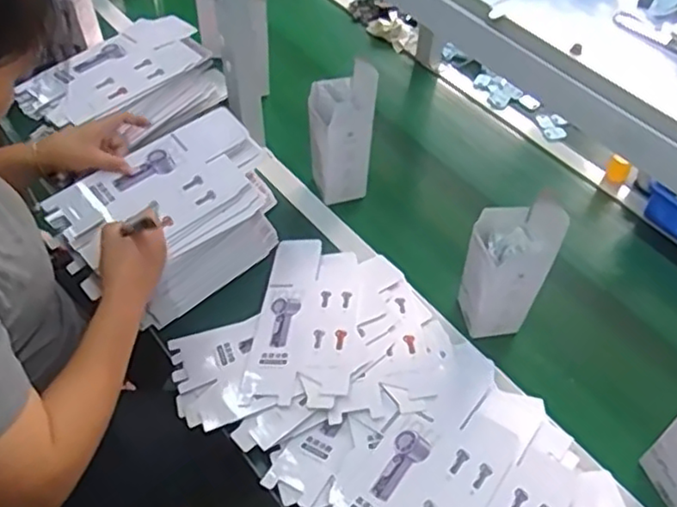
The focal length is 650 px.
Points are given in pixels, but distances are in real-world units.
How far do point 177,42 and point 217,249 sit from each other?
0.360 m

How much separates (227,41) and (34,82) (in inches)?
11.92

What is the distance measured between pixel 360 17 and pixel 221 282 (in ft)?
2.323

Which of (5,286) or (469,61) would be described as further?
(469,61)

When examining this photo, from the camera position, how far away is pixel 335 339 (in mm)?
856

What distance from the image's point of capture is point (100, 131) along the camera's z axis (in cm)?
88.1

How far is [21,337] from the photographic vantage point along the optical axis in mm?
718

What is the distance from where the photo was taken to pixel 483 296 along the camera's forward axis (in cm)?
85.3

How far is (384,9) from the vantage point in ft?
4.378

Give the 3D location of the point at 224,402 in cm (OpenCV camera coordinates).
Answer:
(-14.4, 18.8, 82.0)

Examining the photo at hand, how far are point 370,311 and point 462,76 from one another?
0.610m

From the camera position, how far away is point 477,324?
906 millimetres

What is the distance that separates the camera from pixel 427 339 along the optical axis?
2.835ft

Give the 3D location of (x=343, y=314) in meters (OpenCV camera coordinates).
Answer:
(0.007, 0.083, 0.884)

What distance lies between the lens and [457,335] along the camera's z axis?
2.879 feet

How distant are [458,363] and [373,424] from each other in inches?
5.50

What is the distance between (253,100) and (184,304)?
35.8 cm

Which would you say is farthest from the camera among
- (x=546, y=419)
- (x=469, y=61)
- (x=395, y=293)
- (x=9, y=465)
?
(x=469, y=61)

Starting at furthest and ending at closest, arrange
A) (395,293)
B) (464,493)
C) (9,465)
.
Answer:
(395,293)
(464,493)
(9,465)

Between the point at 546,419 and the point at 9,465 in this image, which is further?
the point at 546,419

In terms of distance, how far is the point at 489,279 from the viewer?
2.697 feet

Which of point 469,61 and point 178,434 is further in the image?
point 469,61

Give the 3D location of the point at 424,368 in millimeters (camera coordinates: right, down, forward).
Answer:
(111, 147, 828)
